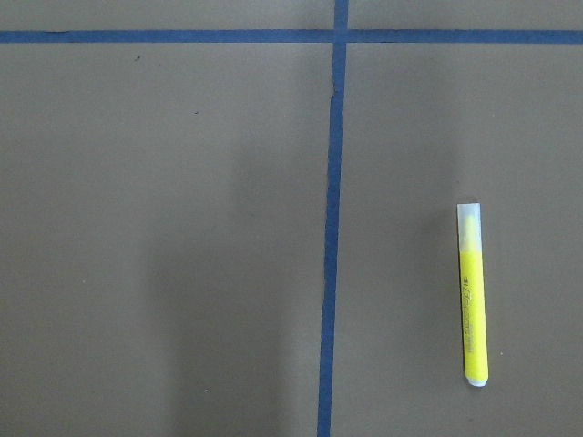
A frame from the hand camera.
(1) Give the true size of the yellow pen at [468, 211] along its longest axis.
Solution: approx. 134mm
